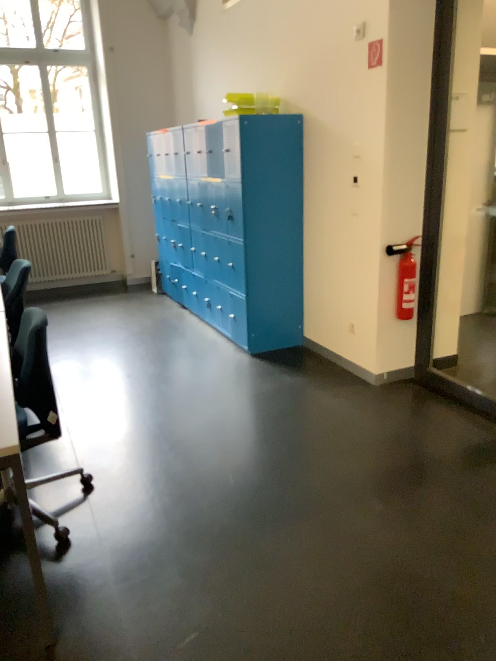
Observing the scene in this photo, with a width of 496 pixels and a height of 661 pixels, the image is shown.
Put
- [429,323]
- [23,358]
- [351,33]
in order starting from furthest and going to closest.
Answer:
[429,323], [351,33], [23,358]

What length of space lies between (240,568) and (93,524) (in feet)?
2.27

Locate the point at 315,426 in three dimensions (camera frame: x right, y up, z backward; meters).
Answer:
(0.39, -0.59, -3.11)

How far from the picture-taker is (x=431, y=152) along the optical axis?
3.31 m

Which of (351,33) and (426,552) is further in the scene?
(351,33)

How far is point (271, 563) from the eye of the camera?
206 cm

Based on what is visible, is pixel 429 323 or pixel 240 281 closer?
pixel 429 323

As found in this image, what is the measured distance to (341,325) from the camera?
3.89 metres

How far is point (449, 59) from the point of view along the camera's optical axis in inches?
127

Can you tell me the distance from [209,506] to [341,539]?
60 cm

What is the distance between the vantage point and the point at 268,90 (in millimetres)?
4262

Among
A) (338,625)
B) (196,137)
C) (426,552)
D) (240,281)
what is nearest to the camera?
(338,625)

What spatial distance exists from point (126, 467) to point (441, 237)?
2433 millimetres

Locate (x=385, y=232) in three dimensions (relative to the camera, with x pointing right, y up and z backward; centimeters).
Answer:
(86, 57, -337)

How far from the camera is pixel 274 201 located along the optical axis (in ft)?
13.2

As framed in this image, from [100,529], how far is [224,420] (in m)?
1.08

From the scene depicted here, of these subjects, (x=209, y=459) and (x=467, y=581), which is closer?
(x=467, y=581)

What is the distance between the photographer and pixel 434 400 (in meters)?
3.37

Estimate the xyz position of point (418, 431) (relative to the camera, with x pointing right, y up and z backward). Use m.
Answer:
(0.95, -0.60, -3.00)

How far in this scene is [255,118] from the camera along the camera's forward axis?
3.84 m

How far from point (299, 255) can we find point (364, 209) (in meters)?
0.92

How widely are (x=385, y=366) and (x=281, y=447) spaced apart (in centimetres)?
112

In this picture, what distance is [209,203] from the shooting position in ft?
14.4
